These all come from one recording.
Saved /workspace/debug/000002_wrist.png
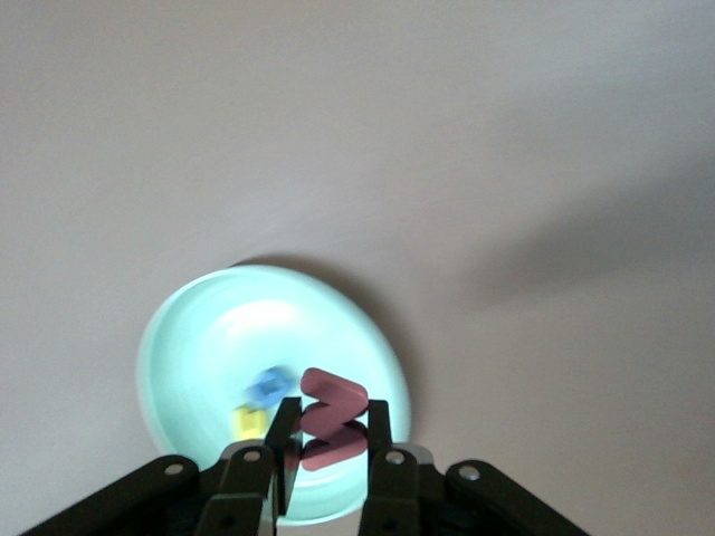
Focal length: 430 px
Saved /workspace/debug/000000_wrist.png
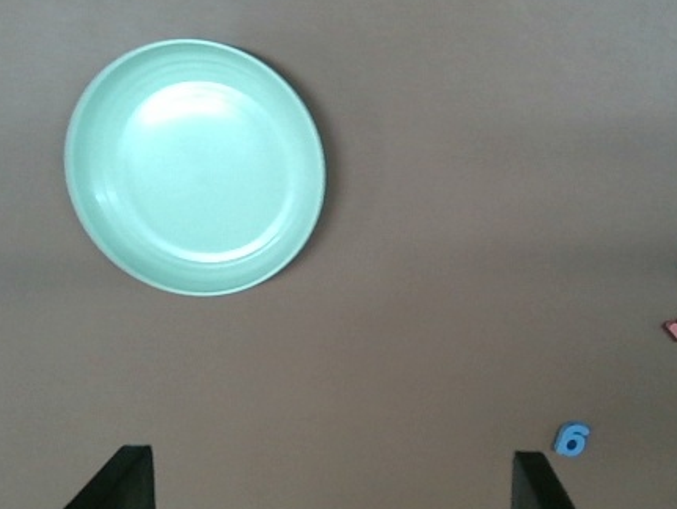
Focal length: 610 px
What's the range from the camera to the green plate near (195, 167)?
Maybe 0.498 m.
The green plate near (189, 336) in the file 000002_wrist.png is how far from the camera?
I'd estimate 0.332 m.
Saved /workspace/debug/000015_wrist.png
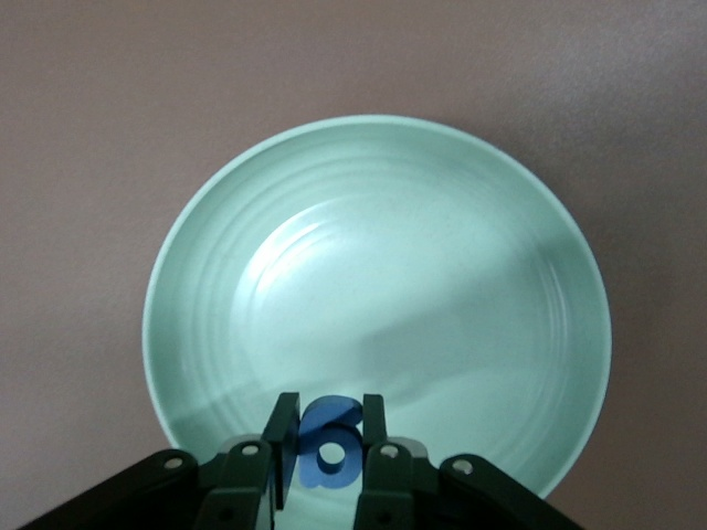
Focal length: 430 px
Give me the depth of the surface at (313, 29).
Approximately 0.189 m.
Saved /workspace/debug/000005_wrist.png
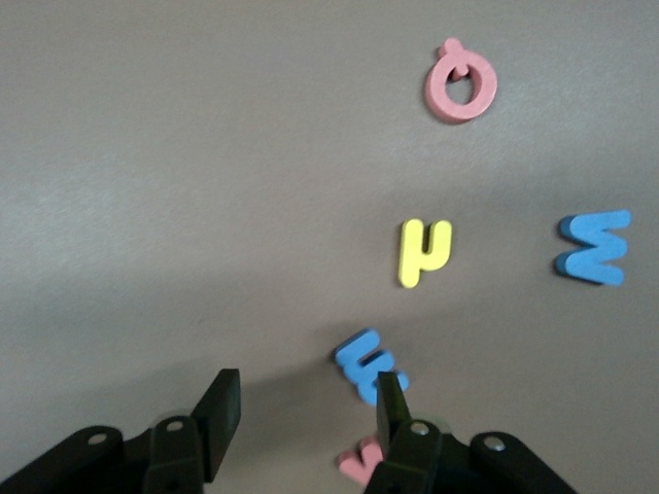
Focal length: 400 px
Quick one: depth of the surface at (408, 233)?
Around 0.197 m.
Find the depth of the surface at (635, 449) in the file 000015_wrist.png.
The depth is 0.211 m.
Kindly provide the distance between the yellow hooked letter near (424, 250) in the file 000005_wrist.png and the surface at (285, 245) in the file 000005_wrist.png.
Roughly 0.071 m.
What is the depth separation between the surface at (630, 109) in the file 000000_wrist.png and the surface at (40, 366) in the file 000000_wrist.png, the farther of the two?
It's 0.082 m farther away.
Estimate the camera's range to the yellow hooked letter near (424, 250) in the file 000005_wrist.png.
About 0.205 m from the camera.
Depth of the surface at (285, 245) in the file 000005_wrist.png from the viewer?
Roughly 0.202 m from the viewpoint.
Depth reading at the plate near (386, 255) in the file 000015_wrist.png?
It's about 0.198 m away.
